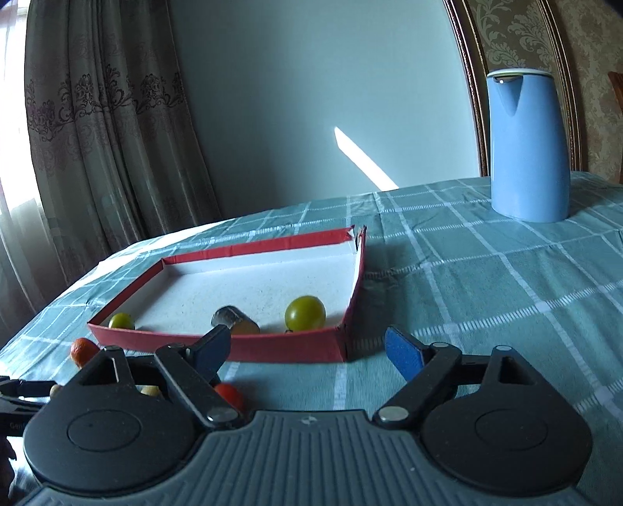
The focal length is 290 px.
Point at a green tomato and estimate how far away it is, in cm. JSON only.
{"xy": [306, 313], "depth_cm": 23.2}
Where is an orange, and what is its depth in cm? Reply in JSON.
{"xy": [83, 350], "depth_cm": 22.7}
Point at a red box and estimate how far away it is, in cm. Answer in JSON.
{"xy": [174, 299], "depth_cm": 36.4}
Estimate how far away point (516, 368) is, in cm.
7.0
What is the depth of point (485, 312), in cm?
21.1
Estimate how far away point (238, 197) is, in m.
1.368
